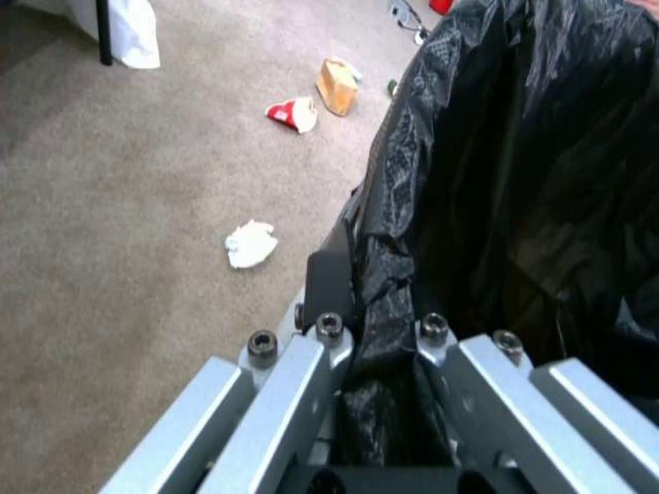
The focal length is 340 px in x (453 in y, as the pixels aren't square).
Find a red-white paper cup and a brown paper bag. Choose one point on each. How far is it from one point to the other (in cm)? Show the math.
Red-white paper cup: pixel (293, 112), depth ~ 95.8 cm
Brown paper bag: pixel (337, 86), depth ~ 110.5 cm
Gap in the image plane ~ 16.9 cm
Depth gap = 110.5 - 95.8 = 14.7 cm
Total distance = sqrt(gap in the image plane**2 + depth gap**2) = sqrt(16.9**2 + 14.7**2) = 22.4 cm
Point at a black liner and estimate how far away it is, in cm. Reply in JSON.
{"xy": [522, 171], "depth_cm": 17.4}
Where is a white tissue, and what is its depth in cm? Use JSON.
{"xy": [250, 244], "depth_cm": 66.4}
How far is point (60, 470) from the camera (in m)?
0.395
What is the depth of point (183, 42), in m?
1.042
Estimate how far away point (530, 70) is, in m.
0.147
